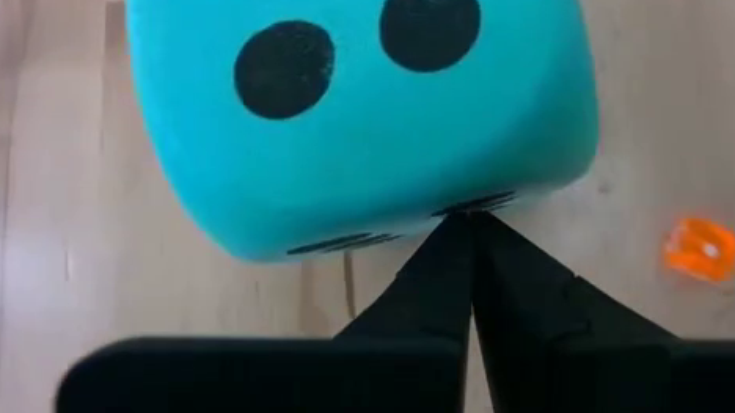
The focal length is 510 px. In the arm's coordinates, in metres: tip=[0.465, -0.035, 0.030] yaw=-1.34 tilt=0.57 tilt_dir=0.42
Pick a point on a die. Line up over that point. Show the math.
Die: at (362, 49)
Where the gripper would land: (476, 235)
Offset right in the picture ≈ -0.016 m
Offset up in the picture ≈ 0.028 m
Picture right, in the arm's axes = (cos(yaw), sin(yaw)) = (cos(-1.34), sin(-1.34)) = (0.229, -0.973)
Picture up, in the arm's axes = (-sin(yaw), cos(yaw)) = (0.973, 0.229)
Move = offset right × picture right + offset up × picture up = -0.016 × (0.229, -0.973) + 0.028 × (0.973, 0.229) = (0.024, 0.022) m
Goal = tip + move = (0.465, -0.035) + (0.024, 0.022) = (0.489, -0.013) m
Distance to move = √(0.024² + 0.022²) = 0.033 m
Lined up before the move (within 0.02 m)? 0.033 ≥ 0.02, so no
